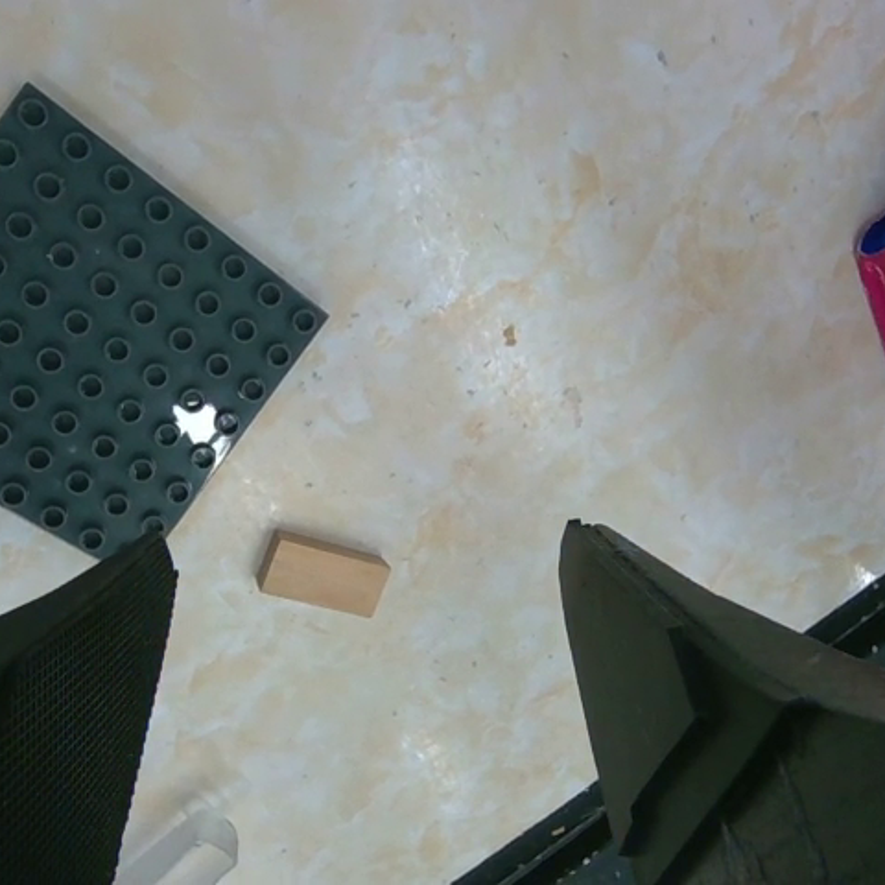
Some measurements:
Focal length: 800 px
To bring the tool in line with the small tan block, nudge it left.
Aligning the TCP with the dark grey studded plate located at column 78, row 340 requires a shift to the left.
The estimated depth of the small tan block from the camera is 32.6 cm.
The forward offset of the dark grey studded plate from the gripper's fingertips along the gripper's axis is 12.7 cm.
